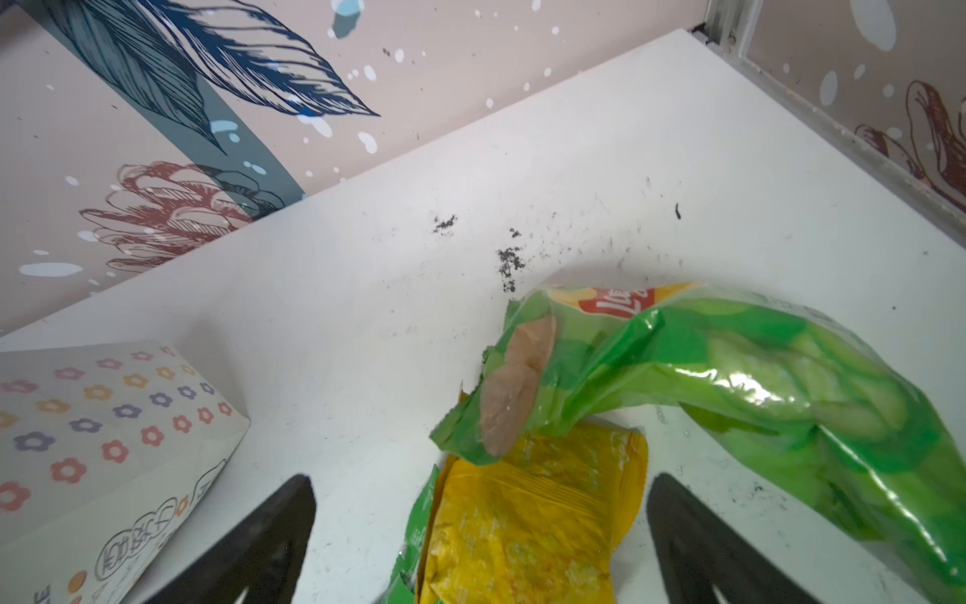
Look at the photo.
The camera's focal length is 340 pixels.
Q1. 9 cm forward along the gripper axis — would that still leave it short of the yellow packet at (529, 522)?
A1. no

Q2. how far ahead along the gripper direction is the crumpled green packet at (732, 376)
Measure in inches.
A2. 1.0 in

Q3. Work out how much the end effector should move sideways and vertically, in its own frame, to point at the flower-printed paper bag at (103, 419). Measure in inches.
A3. left by 9.8 in / down by 3.0 in

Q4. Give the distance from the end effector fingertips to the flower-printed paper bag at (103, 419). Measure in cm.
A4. 27.9 cm

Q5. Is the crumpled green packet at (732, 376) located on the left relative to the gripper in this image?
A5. no

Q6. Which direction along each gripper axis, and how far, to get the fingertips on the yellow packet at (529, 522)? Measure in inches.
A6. right by 0.9 in / down by 3.1 in / forward by 1.6 in

